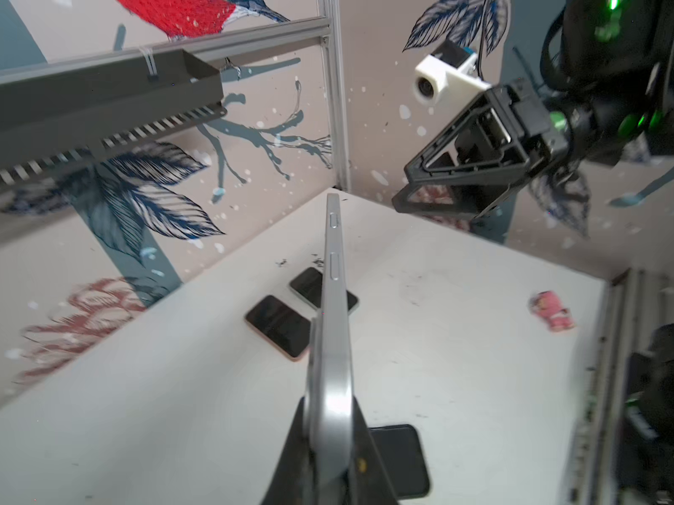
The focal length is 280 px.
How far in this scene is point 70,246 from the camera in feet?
1.587

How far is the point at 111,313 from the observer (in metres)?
0.565

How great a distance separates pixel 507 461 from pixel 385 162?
2.186 feet

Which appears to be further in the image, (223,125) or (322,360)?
(223,125)

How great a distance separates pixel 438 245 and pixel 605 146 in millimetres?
445

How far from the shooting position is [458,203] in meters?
0.276

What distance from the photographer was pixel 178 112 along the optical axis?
403mm

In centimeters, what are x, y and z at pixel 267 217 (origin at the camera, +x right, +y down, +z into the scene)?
(-19.8, -9.3, 79.4)

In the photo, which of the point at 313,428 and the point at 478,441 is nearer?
the point at 313,428

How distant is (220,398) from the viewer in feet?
1.479

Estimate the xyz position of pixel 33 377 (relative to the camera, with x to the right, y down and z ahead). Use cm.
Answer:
(-55.0, 21.1, 49.7)

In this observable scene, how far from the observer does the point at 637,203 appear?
521mm

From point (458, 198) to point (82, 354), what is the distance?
69.5cm

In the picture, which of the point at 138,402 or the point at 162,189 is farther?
the point at 162,189

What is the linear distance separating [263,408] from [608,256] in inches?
28.02

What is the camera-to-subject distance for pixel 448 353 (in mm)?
478

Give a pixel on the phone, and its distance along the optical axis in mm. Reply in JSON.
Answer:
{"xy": [332, 332], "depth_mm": 78}

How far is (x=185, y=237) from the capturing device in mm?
636
